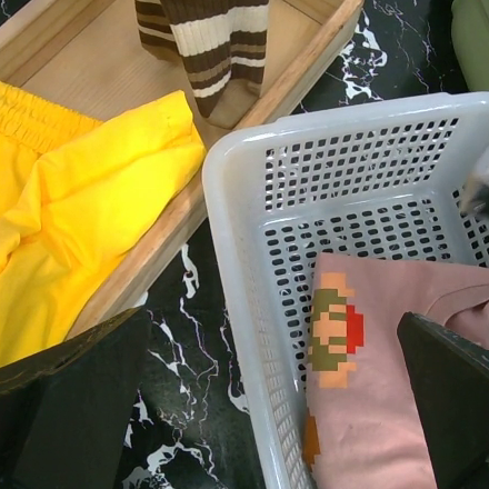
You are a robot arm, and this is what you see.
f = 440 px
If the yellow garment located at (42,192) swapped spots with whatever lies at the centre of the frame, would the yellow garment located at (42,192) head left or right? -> Right
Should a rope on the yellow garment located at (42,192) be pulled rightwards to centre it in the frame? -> Yes
